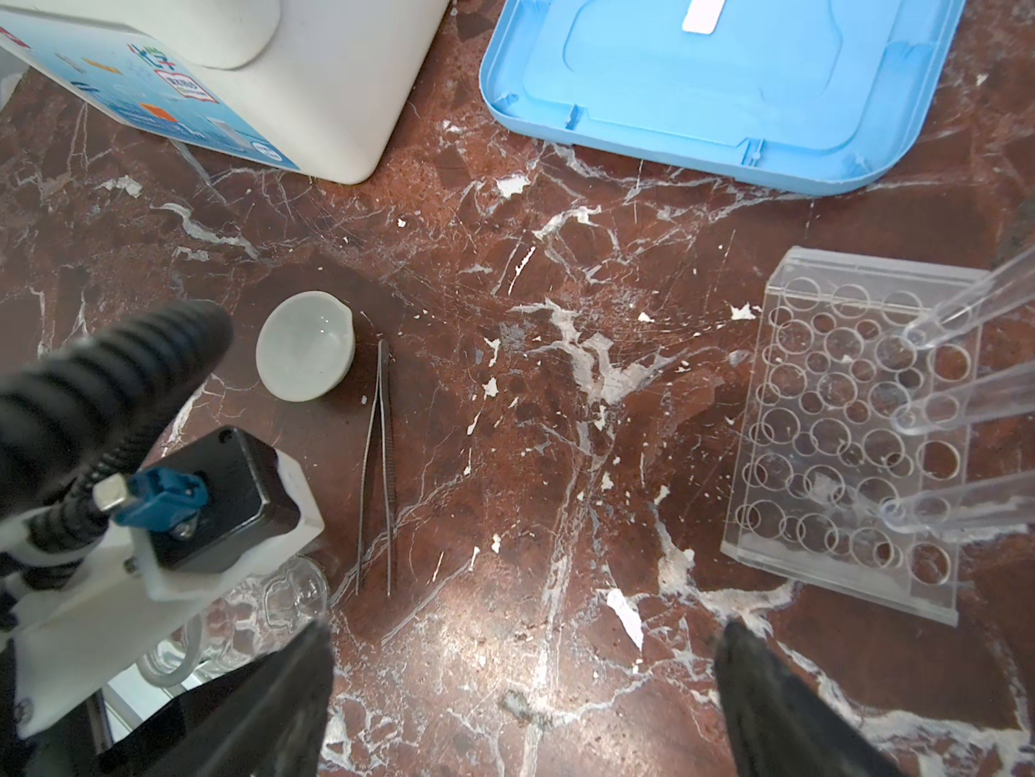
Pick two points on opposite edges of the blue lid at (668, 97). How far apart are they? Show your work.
Real size ~ 24.3 cm
Opposite edges: (484, 97), (931, 97)
Apparent size = 931 - 484 = 447 px
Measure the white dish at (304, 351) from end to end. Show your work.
Real size ~ 6.5 cm
Opposite edges: (305, 292), (305, 401)
Apparent size = 401 - 292 = 109 px
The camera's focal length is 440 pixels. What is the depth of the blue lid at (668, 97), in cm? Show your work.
Distance = focal length * real size / apparent size = 440 * 24.3 / 447 = 23.9 cm
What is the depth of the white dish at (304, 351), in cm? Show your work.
Distance = focal length * real size / apparent size = 440 * 6.5 / 109 = 26.2 cm
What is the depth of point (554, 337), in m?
0.26
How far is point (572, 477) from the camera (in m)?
0.24
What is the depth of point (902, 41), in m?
0.23
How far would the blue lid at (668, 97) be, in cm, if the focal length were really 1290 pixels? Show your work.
Distance = focal length * real size / apparent size = 1290 * 24.3 / 447 = 70.1 cm
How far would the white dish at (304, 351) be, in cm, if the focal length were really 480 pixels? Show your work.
Distance = focal length * real size / apparent size = 480 * 6.5 / 109 = 28.6 cm
